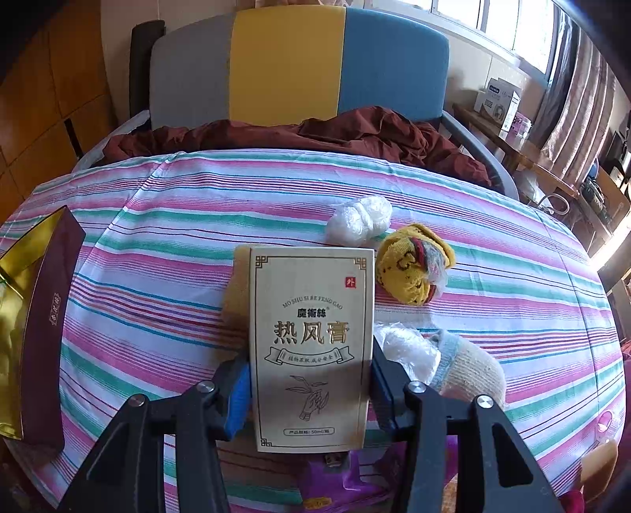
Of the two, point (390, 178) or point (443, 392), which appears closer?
point (443, 392)

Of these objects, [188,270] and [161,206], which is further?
[161,206]

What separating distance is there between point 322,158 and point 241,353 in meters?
0.295

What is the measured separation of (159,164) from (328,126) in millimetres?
327

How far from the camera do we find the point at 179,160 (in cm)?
30.6

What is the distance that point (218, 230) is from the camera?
22.4cm

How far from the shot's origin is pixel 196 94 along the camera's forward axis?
2.062 feet

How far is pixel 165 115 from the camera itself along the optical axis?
679mm

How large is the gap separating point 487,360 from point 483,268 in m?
0.139

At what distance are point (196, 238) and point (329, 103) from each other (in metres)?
0.714

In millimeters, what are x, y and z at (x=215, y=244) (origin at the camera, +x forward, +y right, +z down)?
(215, -89, -29)

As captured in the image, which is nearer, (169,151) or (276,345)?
(276,345)

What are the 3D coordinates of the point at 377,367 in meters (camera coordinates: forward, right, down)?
(0.090, 0.027, 0.037)

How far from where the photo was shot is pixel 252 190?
0.264m

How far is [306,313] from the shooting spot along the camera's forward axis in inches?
3.68

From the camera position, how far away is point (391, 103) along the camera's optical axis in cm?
63.0

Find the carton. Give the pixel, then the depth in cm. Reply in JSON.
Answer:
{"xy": [312, 347], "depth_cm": 9.3}

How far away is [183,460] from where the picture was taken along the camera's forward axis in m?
0.042
